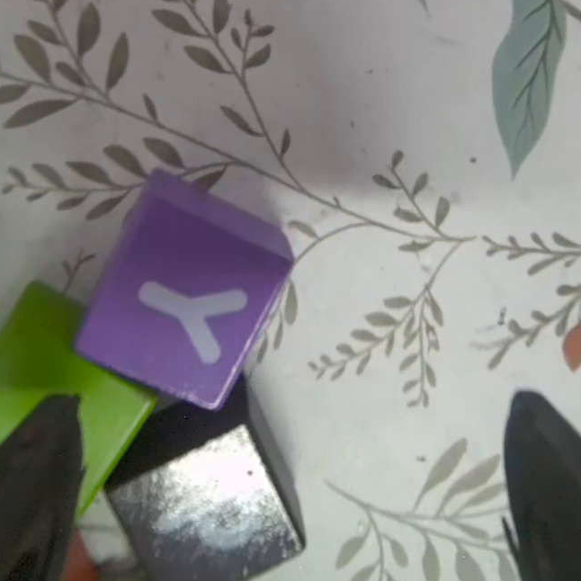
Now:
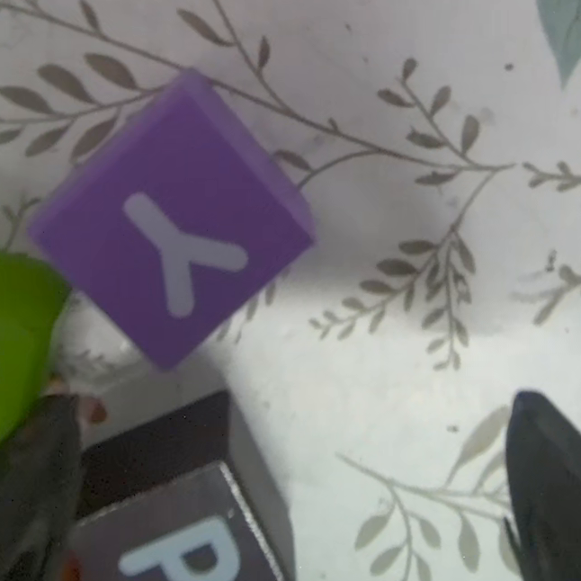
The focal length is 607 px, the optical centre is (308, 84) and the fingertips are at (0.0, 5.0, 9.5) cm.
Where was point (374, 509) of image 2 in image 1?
[353, 531]
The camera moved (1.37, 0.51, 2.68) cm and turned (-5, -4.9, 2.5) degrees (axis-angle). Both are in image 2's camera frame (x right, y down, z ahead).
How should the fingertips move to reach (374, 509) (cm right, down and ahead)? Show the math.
Same point in image 1: (353, 531)
Lens distortion: small
With the camera's turn undone = (353, 531) rotated by (5, 4.9, -2.5) degrees = (419, 455)
Shift in y = 455 - 509 = -54 px
Pixels from centre = 455 - 84 = 371 px
Depth = (focal length * move down - pixels from centre * move ahead) / shift = (607 * 0.51 - 371 * 2.68) / (-54) = (309.57 - 994.28) / (-54) = -684.71 / (-54) = 12.7 cm
Right of the camera ~ 1.4 cm
Down from the camera ~ 8.4 cm
From the fingertips = (right, down, depth) - fingertips = (1.4, 8.4, 12.7) - (0.0, 5.0, 9.5) = (1.4, 3.4, 3.2) cm
Between the fingers? no
